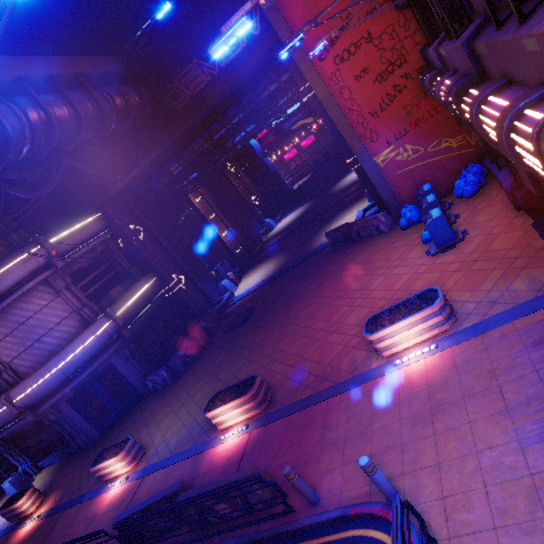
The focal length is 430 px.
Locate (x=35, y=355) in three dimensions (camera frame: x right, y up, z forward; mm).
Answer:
(-11064, -3965, 20116)

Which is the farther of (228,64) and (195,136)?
(195,136)

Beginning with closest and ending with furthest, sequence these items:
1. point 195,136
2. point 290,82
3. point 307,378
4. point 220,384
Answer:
point 307,378 → point 220,384 → point 290,82 → point 195,136

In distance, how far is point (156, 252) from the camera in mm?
26835

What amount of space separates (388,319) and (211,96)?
1444cm

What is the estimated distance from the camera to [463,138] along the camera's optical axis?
1722cm

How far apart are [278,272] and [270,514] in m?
17.5

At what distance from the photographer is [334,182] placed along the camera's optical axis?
40097 millimetres

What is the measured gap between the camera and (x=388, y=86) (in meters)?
17.1

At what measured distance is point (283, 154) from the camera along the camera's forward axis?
2806 inches

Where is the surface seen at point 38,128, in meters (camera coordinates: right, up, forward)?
(-7.38, 4.48, 14.11)

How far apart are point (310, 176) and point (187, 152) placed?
109ft

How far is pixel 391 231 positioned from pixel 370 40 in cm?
749

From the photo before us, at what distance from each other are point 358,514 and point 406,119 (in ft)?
49.0

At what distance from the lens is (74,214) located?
2466 centimetres

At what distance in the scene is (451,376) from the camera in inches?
354

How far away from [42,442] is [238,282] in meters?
15.2

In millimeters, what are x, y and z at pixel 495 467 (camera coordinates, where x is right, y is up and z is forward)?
(3635, -3178, 6606)

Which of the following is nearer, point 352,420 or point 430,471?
point 430,471

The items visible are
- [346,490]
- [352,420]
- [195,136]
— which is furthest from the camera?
[195,136]

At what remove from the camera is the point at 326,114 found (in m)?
20.0

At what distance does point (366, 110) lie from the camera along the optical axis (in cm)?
1761

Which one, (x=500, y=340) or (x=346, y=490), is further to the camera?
(x=500, y=340)
